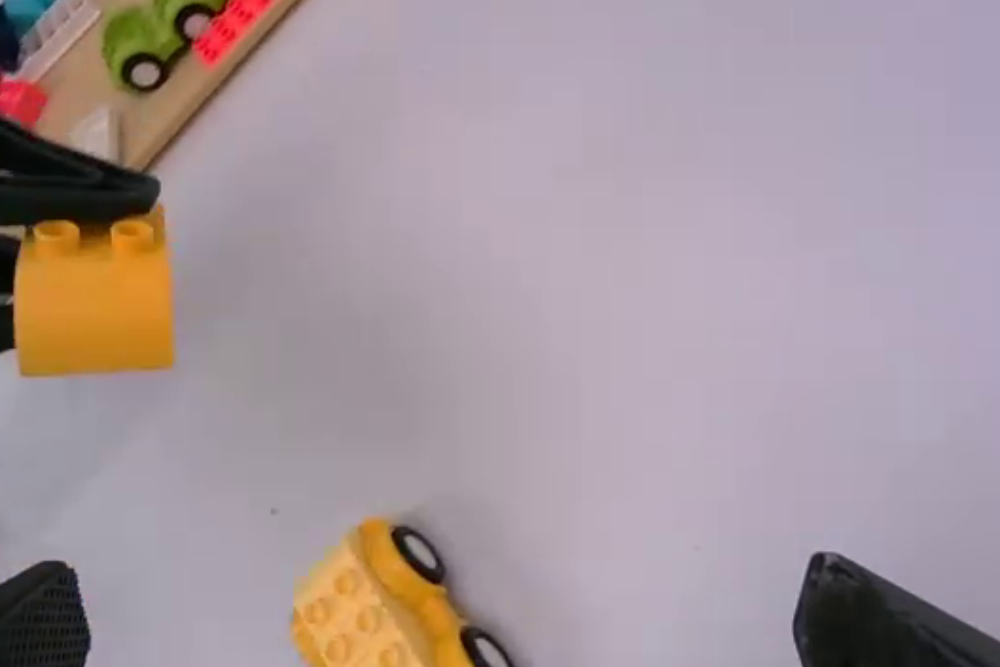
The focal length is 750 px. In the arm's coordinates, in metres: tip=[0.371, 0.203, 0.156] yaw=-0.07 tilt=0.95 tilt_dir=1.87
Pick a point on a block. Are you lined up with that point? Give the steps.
Block: at (91, 285)
Spot straight below the gripper: (692, 629)
Error right in the picture ≈ -0.087 m
Error up in the picture ≈ 0.068 m
Picture right, in the arm's axes = (cos(yaw), sin(yaw)) = (cos(-0.07), sin(-0.07)) = (0.998, -0.070)
Picture up, in the arm's axes = (-sin(yaw), cos(yaw)) = (0.070, 0.998)
Move = error right × picture right + error up × picture up = -0.087 × (0.998, -0.070) + 0.068 × (0.070, 0.998) = (-0.082, 0.074) m
Goal = tip + move = (0.371, 0.203) + (-0.082, 0.074) = (0.289, 0.277) m
Length of the move = √((-0.082)² + 0.074²) = 0.110 m
Lined up (within 0.02 m)? 0.110 ≥ 0.02, so no
